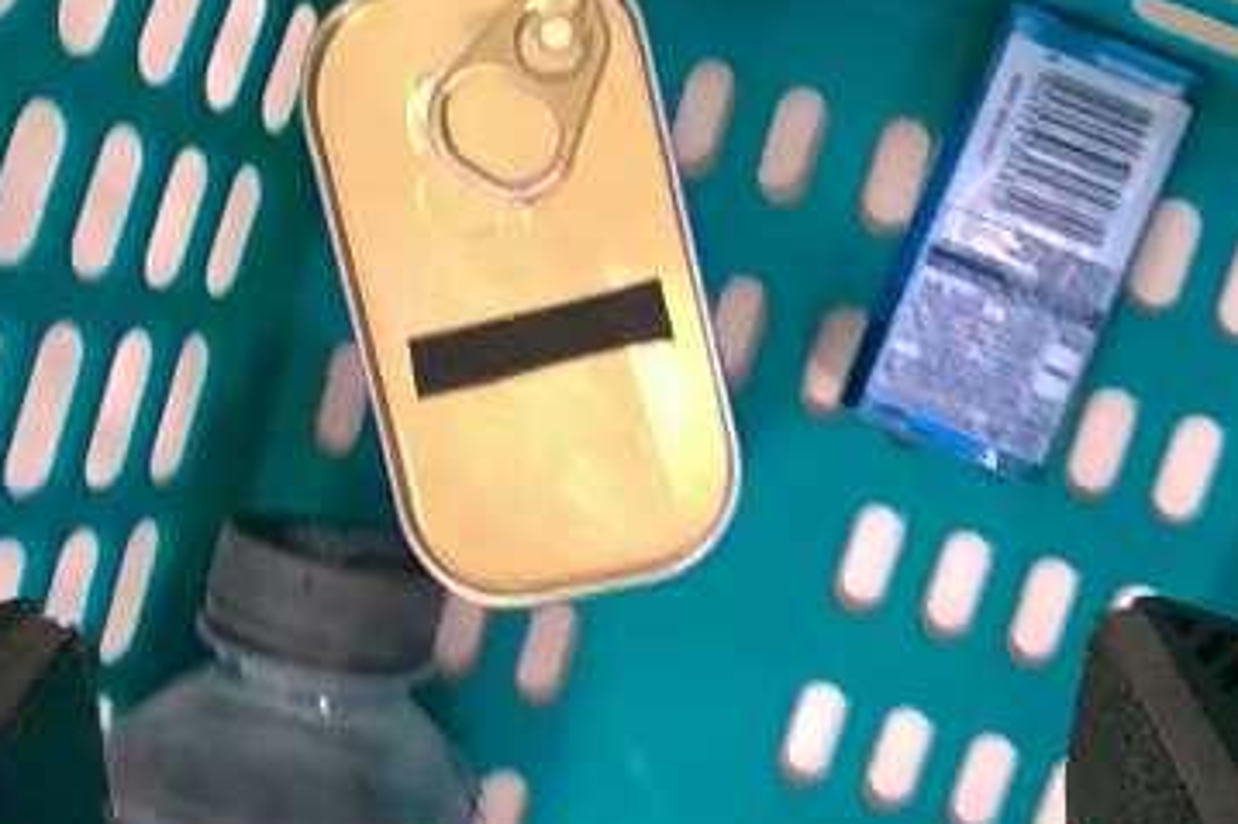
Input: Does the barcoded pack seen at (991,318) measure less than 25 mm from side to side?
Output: No
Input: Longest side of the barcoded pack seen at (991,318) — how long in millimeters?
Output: About 75 mm
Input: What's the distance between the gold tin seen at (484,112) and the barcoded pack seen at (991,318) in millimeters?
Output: About 94 mm
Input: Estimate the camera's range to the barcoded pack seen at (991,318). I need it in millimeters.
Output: About 237 mm
